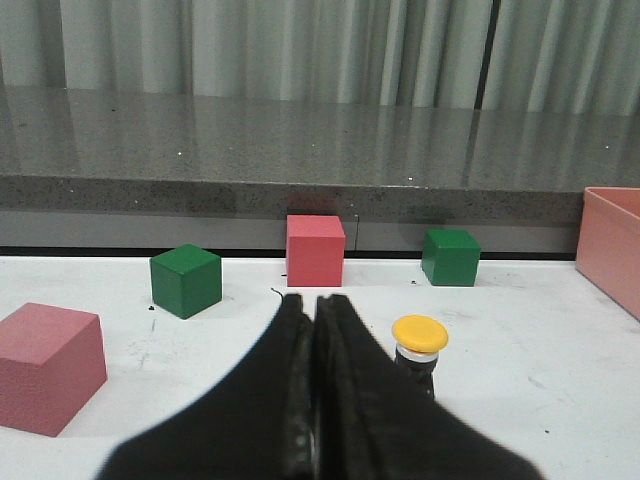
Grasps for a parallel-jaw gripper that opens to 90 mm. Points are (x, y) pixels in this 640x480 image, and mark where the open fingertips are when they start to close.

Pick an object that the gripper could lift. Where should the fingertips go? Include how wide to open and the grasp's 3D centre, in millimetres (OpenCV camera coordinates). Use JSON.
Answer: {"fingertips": [[373, 356], [458, 375]], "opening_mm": 58, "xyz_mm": [66, 103, 342]}

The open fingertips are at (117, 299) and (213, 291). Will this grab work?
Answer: No

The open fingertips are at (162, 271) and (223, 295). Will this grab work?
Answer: Yes

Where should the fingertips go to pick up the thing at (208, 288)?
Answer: [[138, 295], [227, 276]]

